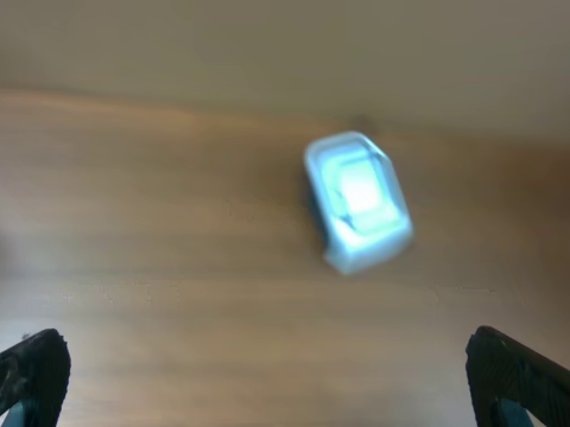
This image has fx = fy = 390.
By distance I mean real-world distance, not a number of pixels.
<question>how far pixel (x=21, y=278) from pixel (x=5, y=224)</question>
<answer>approx. 6.6 centimetres</answer>
<question>Estimate how far pixel (x=225, y=323) lies from pixel (x=168, y=262) in the physical scene.</question>
<answer>approx. 9.1 centimetres</answer>
<question>Measure how far pixel (x=33, y=198) and pixel (x=42, y=134) are from each other.</question>
<answer>approx. 8.8 centimetres</answer>
<question>depth from camera for pixel (x=5, y=224)</question>
<answer>approx. 39.9 centimetres</answer>
<question>Report the depth value at pixel (x=42, y=134).</question>
<answer>approx. 45.4 centimetres</answer>
